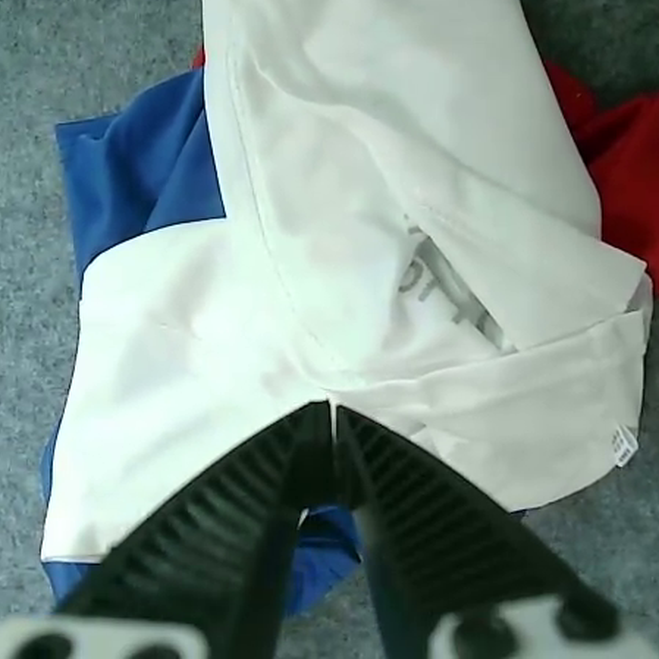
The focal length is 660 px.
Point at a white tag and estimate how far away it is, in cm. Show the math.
Location: (625, 446)
Edges: (625, 427), (625, 464)
Apparent size = 464 - 427 = 37 px
True size ~ 1.3 cm
Distance = focal length * true size / apparent size = 660 * 1.3 / 37 = 23.2 cm
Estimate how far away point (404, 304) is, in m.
0.22
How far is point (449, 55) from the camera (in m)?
0.23
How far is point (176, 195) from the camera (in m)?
0.26
